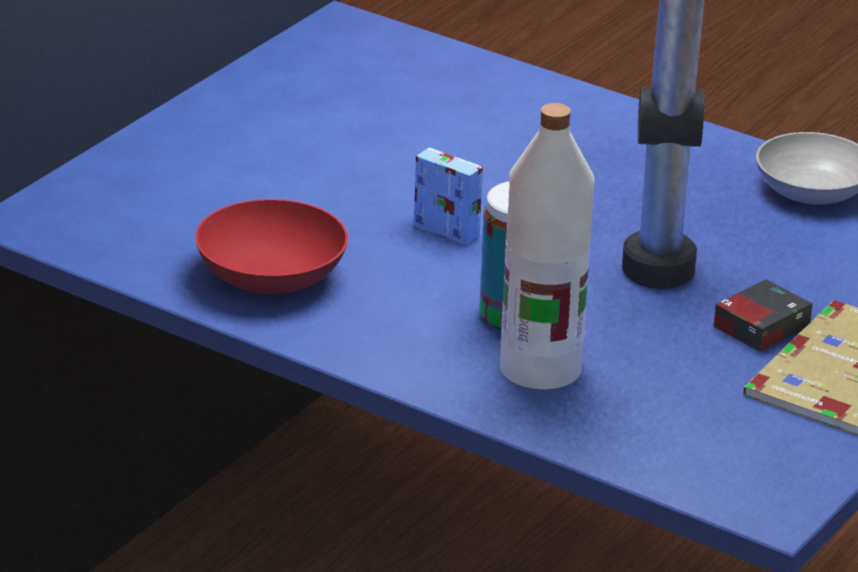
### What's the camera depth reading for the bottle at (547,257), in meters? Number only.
3.26

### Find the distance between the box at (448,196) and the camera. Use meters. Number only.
3.58

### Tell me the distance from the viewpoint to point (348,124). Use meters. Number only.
3.84

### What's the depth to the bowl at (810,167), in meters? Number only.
3.77

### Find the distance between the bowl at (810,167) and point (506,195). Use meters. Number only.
0.53

